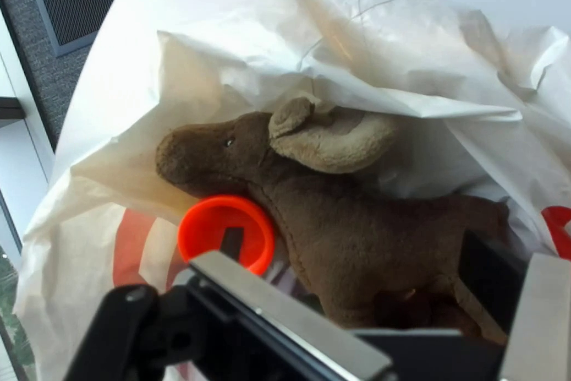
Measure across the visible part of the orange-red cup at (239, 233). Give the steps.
Real span ≈ 5.0 cm
Endpoints: (180, 223), (275, 240)
Span in the image = √((275 − 180)² + (240 − 223)²) = 97 px
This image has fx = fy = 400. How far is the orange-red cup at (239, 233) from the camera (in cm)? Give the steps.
Distance = focal length × real span ÷ span in the image = 400 × 5.0 ÷ 97 = 20.6 cm
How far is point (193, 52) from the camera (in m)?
0.203
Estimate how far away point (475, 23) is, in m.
0.185
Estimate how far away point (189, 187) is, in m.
0.202
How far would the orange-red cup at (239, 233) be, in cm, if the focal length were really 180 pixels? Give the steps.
Distance = focal length × real span ÷ span in the image = 180 × 5.0 ÷ 97 = 9.3 cm
